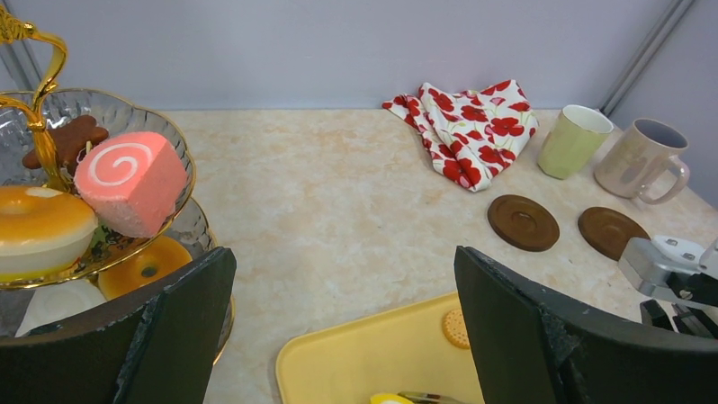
Q: If I widen the canvas only on the side where the brown biscuit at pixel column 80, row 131 lies relative to the gripper, do I extend the left or right edge?
A: left
Q: If you stood opposite the camera facing the lens, which side is the pink roll on, left or right?
A: right
Q: To bring the pink roll and the gripper together by moving only the gripper, which way should it go in the camera view: left or right?
A: left
